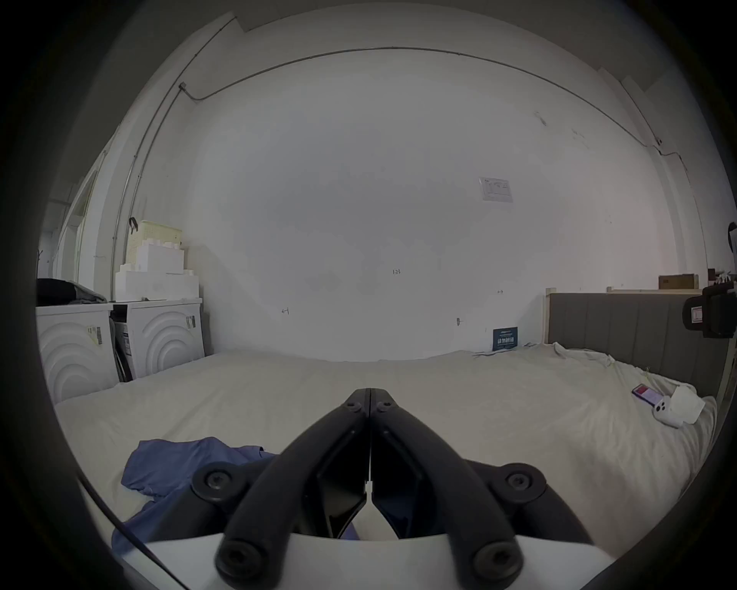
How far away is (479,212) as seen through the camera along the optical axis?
1116mm

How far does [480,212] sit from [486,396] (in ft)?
3.335

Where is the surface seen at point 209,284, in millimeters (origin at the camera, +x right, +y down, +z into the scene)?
(-1112, -81, 1251)

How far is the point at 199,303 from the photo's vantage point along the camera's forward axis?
111.6cm

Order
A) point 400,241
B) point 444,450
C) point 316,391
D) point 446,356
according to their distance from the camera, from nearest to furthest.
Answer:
point 444,450 → point 316,391 → point 446,356 → point 400,241

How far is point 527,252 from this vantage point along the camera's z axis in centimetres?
109.4

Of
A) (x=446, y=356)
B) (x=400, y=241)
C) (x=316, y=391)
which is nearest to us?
(x=316, y=391)

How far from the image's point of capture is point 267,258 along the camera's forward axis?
1212 millimetres

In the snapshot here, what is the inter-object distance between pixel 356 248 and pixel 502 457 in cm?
110.0

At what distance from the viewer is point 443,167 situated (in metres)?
1.126

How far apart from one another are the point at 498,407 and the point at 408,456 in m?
0.625

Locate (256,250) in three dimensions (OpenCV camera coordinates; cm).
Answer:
(-69.9, -28.0, 121.8)

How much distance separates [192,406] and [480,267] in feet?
4.701

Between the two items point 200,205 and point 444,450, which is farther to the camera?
point 200,205

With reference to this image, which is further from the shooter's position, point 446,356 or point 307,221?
point 307,221

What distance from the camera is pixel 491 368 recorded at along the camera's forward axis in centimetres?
79.3

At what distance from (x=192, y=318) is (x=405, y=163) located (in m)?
1.606

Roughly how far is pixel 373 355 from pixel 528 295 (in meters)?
1.001

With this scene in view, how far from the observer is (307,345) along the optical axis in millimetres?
1192

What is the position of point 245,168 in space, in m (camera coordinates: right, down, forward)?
(-0.883, -0.913, 1.221)

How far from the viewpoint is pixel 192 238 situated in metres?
1.265

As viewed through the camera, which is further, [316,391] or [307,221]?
[307,221]

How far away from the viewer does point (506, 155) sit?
1089mm
